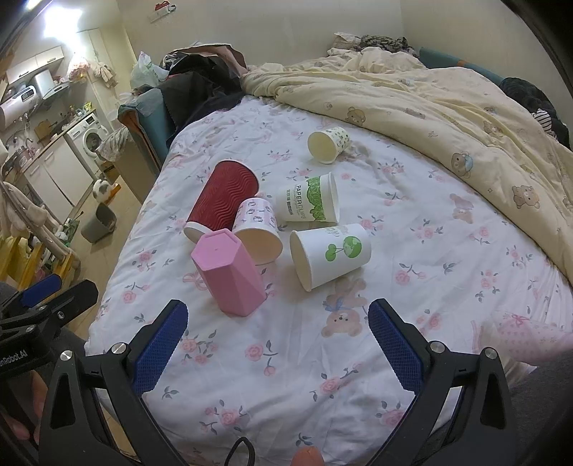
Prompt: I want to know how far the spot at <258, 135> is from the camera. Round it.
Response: Roughly 54 centimeters

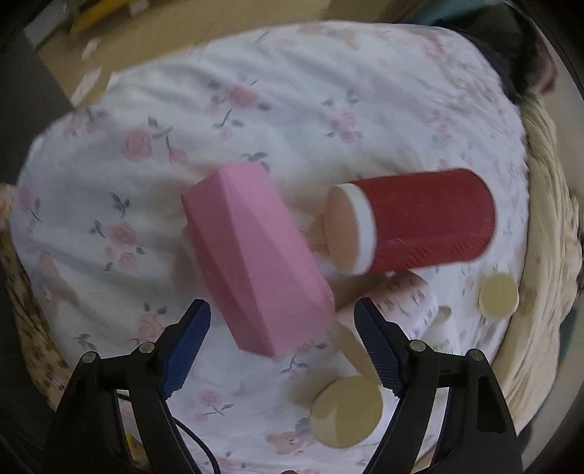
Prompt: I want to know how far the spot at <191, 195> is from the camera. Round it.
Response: Roughly 10 centimeters

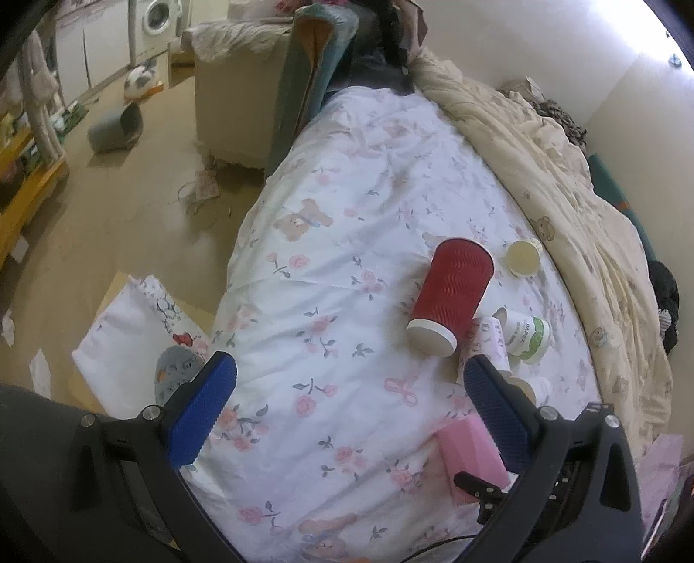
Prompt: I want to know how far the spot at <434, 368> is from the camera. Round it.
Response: Roughly 29 centimeters

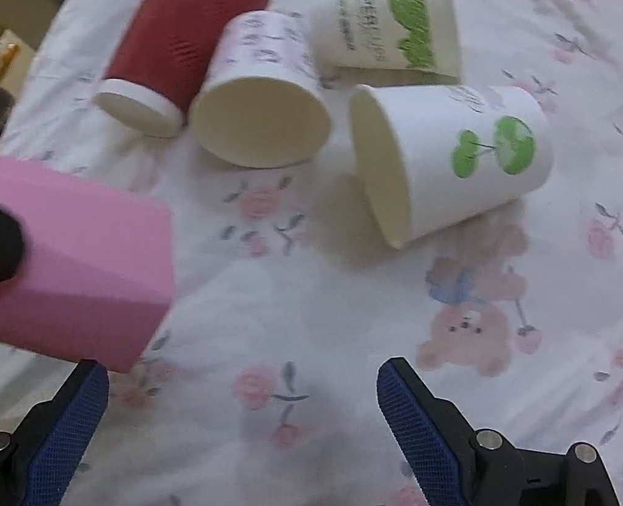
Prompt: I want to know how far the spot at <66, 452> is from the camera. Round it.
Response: Roughly 7 centimeters

